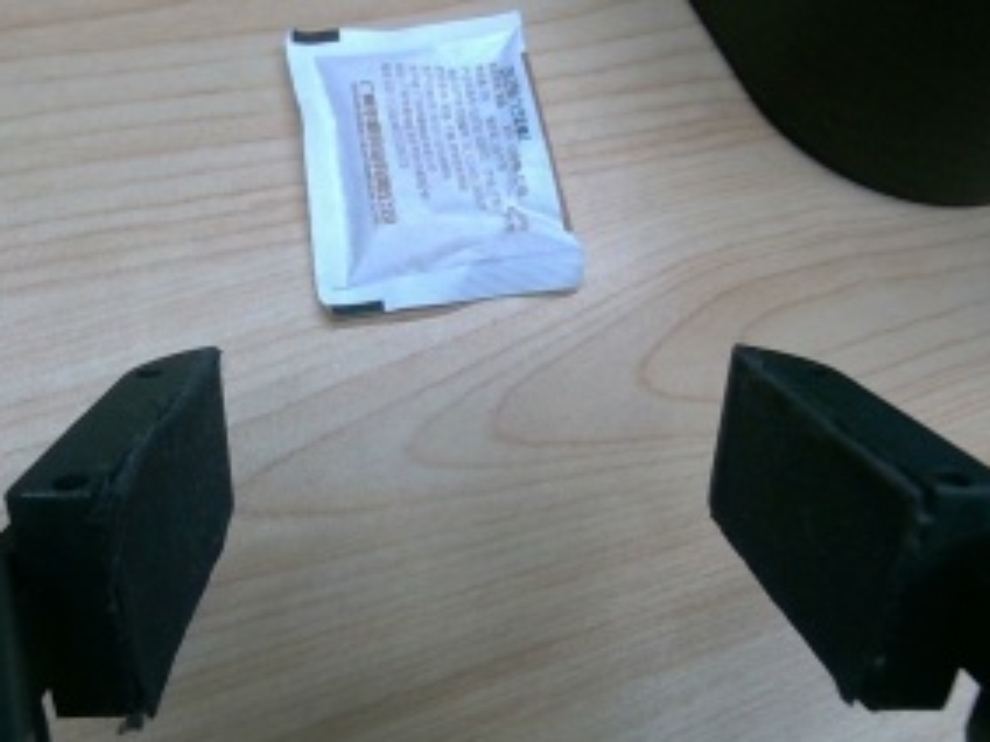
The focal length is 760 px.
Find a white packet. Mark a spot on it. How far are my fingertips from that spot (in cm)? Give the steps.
Where the fingertips would meet: at (491, 433), depth ≈ 11.2 cm
White packet: at (435, 201), depth ≈ 14.3 cm
Forward = object depth - fingertip depth = 14.3 - 11.2 = 3.1 cm
Right of the fingertips ≈ -0.8 cm
Down from the fingertips ≈ -4.3 cm
Straight-line distance = sqrt(forward^2 + right^2 + down^2) = sqrt(3.1^2 + (-0.8)^2 + (-4.3)^2) = 5.4 cm
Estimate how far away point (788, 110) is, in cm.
16.3
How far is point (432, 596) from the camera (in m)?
0.12
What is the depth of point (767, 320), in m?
0.15
